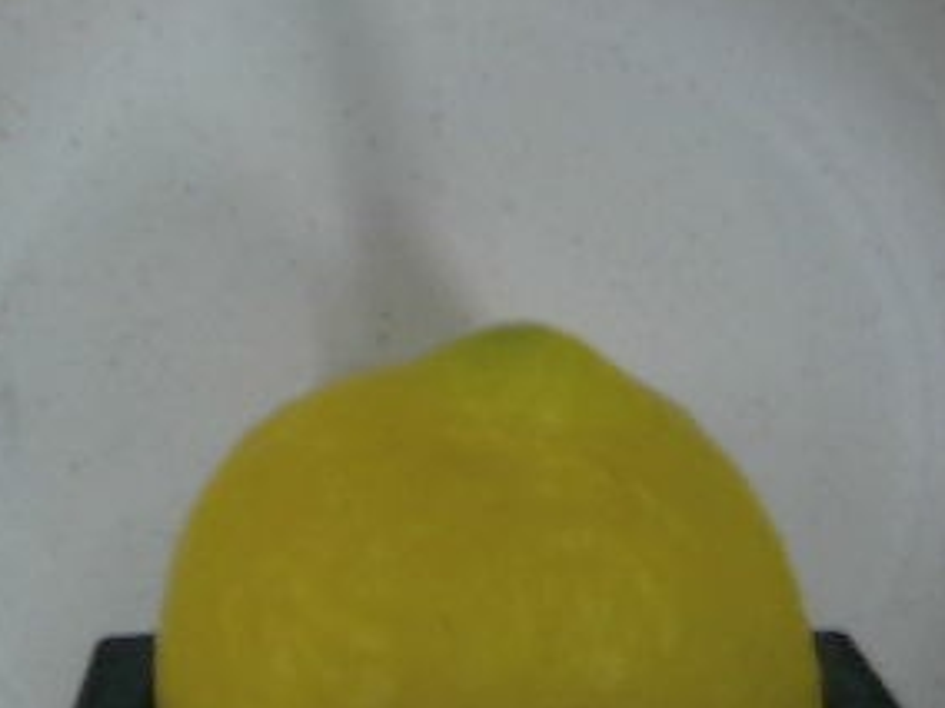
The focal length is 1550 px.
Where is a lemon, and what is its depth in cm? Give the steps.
Location: (494, 693)
Edges: (161, 638), (810, 638)
Span in the image = 810 − 161 = 649 px
Actual span ≈ 5.8 cm
Distance = focal length × actual span ÷ span in the image = 1550 × 5.8 ÷ 649 = 13.9 cm
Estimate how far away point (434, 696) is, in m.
0.128
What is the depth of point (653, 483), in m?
0.140
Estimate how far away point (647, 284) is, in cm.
17.8
